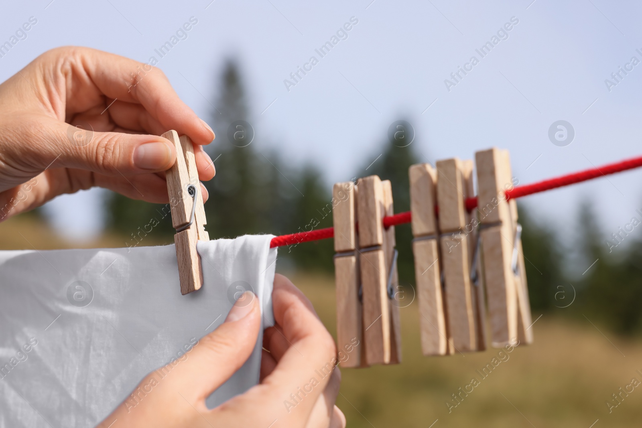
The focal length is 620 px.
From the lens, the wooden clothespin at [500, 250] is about 0.224 meters away.
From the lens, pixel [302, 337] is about 0.257 meters away.
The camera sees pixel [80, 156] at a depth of 0.306 meters.
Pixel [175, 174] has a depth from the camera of 0.289 meters.
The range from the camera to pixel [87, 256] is 0.314 meters.
